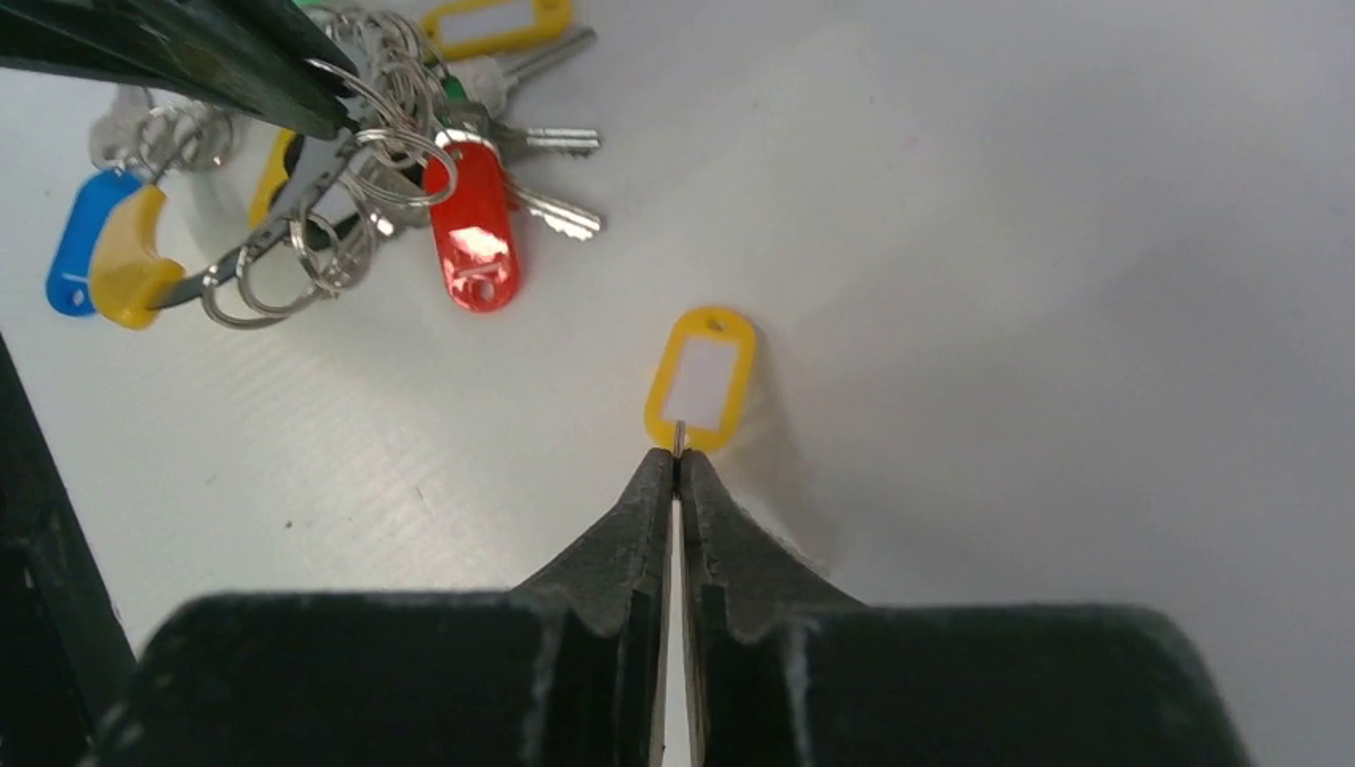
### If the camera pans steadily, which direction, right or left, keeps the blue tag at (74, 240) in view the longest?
Left.

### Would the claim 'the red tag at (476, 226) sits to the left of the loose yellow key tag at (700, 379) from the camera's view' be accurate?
Yes.

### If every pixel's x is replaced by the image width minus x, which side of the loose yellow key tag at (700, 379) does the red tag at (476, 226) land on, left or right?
Right.

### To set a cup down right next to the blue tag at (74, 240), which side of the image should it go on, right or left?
Left.

